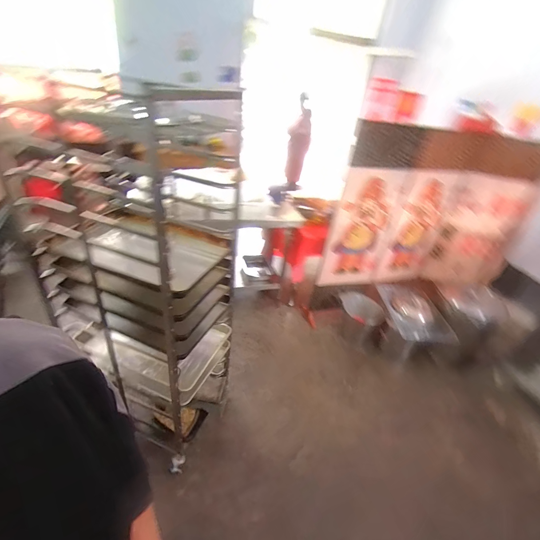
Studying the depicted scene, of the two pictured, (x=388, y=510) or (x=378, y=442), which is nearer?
(x=388, y=510)

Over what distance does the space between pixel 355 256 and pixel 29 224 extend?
1.94m

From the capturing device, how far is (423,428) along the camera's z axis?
188.4cm

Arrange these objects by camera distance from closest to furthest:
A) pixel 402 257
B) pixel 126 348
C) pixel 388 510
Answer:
1. pixel 126 348
2. pixel 388 510
3. pixel 402 257

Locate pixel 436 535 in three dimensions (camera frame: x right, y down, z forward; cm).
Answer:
(80.0, 127.6, 145.3)

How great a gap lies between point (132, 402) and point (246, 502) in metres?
0.72

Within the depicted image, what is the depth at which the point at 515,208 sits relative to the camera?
7.125 feet

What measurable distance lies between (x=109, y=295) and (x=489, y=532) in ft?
6.62

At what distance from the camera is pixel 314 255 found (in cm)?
255.6

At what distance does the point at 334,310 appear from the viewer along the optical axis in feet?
8.22

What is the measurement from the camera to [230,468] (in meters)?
1.54

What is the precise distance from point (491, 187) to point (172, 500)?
2.68 m

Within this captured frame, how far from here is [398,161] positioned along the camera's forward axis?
2.15 m

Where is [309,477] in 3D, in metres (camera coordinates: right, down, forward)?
(0.207, 1.081, 1.580)

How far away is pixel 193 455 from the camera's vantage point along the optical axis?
5.069 ft

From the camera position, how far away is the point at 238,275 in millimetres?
2528

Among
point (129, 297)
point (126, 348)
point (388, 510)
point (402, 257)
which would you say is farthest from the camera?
point (402, 257)

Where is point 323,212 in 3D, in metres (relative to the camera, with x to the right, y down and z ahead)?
(0.411, -0.449, 2.344)

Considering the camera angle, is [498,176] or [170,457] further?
[498,176]

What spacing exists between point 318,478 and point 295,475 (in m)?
0.13

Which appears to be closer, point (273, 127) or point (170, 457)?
point (170, 457)

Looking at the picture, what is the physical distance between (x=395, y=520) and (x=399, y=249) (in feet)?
5.90

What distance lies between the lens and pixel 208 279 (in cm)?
114.9
